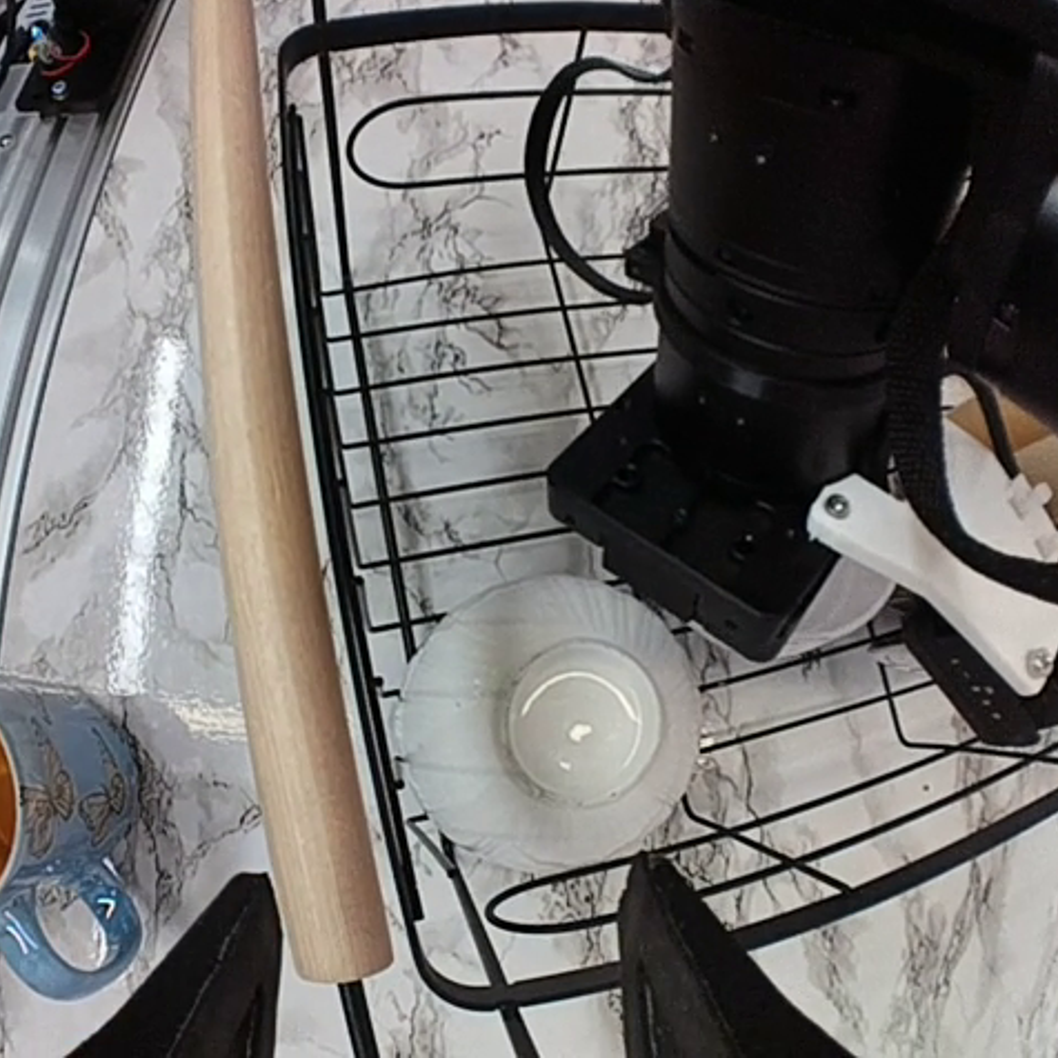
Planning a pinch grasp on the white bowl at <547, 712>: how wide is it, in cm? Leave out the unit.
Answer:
10.3
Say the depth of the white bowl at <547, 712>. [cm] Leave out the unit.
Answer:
23.9
